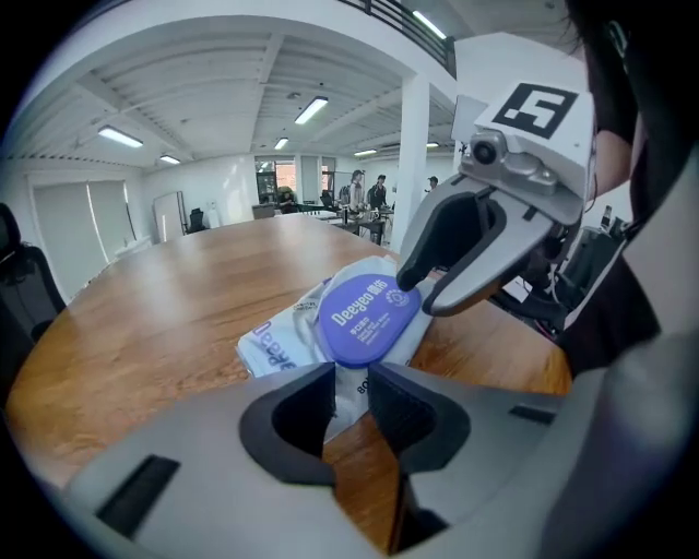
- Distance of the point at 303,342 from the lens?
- I'd estimate 12.2 cm.
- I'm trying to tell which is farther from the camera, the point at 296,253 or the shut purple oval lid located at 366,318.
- The point at 296,253 sits farther back.
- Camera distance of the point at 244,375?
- Estimated at 11.1 cm.
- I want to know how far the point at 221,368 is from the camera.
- Estimated at 11.1 cm.
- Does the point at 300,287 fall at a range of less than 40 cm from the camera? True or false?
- True
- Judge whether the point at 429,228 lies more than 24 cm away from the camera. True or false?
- False
